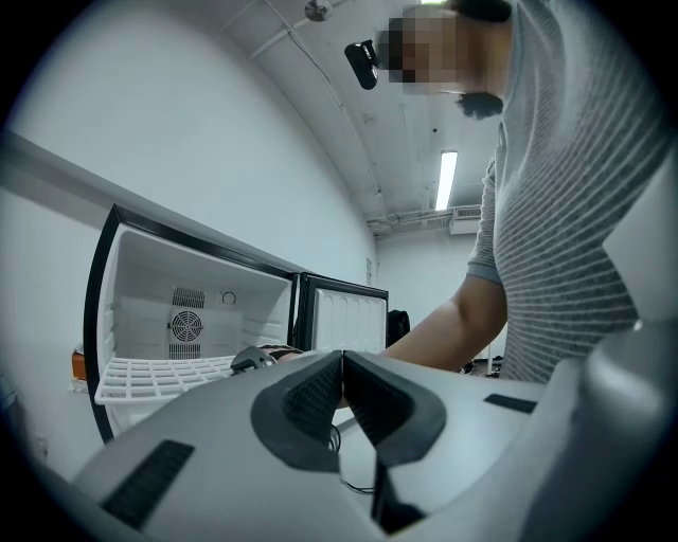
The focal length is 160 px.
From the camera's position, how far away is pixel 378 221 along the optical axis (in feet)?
10.473

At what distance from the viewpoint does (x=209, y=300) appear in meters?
0.387

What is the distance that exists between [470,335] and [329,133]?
7.431ft

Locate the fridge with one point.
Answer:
[192, 329]

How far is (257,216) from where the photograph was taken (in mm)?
933

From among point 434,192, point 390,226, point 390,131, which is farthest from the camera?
point 390,226

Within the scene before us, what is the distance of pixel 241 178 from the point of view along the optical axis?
0.804 m

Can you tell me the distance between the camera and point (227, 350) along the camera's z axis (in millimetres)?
404

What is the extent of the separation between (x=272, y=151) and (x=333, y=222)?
3.346ft

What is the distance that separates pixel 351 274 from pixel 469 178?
2650mm

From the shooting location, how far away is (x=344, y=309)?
493 millimetres

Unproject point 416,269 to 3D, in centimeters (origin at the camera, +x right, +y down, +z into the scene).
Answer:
(166.0, -4.5, 324.3)

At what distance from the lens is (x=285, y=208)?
1.159 meters

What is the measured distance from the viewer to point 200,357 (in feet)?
1.078

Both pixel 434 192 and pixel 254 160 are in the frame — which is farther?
pixel 434 192

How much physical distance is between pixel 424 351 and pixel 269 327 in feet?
1.250

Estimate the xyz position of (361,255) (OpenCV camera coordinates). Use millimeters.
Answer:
(381, -273, 2723)
